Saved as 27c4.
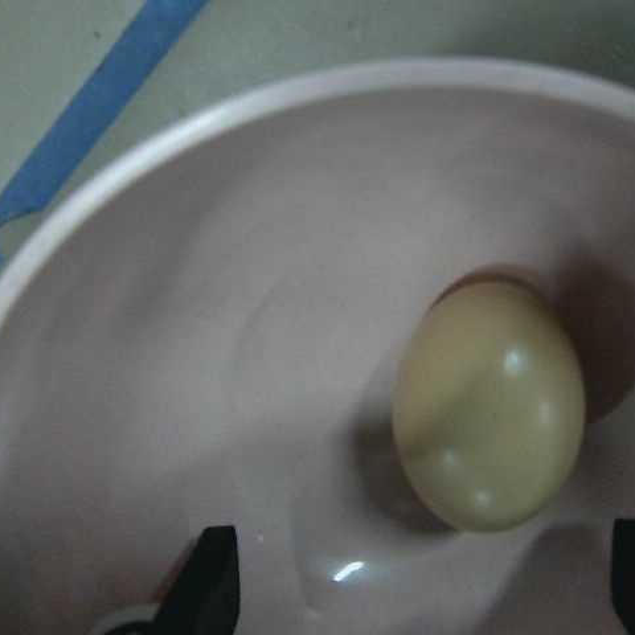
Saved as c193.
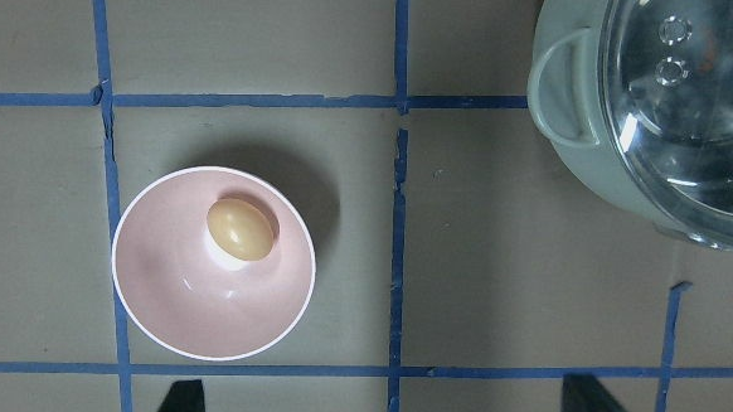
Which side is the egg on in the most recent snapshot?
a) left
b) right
a)
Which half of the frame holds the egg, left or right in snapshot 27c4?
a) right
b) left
a)
